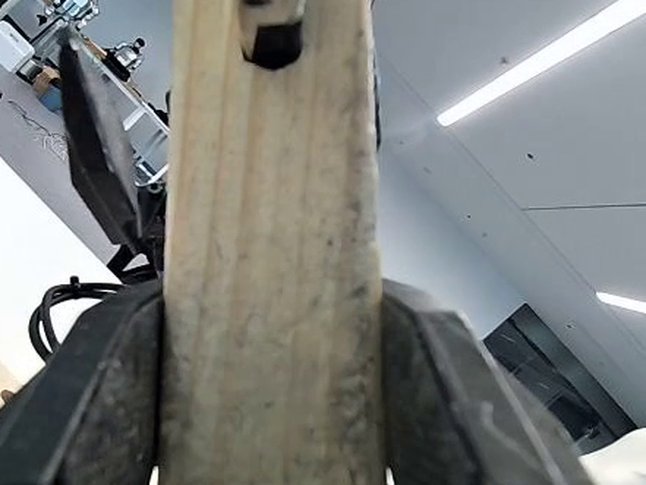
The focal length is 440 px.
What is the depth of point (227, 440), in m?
0.077
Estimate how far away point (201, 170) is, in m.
0.083
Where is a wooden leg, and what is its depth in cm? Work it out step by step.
Location: (271, 465)
Edges: (169, 212), (375, 212)
Apparent size = 375 - 169 = 206 px
True size: about 3.8 cm
Depth = focal length * true size / apparent size = 440 * 3.8 / 206 = 8.1 cm
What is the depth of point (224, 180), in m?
0.082
